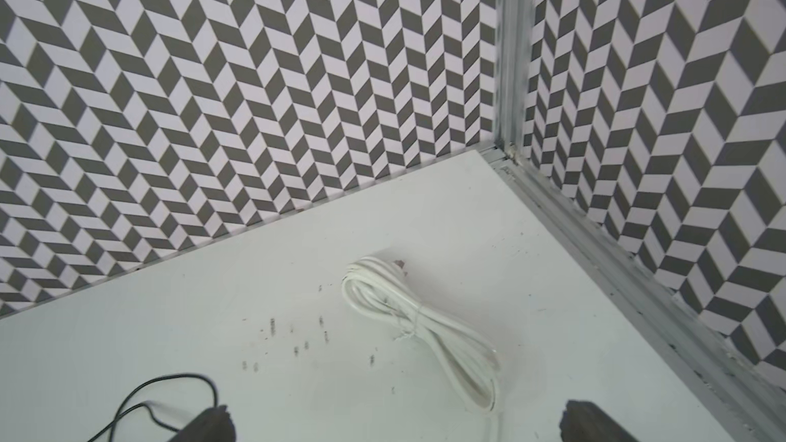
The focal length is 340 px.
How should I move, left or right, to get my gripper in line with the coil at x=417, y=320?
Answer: right
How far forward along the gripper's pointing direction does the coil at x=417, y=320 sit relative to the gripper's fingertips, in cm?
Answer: ~16.6 centimetres
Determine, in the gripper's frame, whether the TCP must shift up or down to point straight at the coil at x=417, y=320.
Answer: down
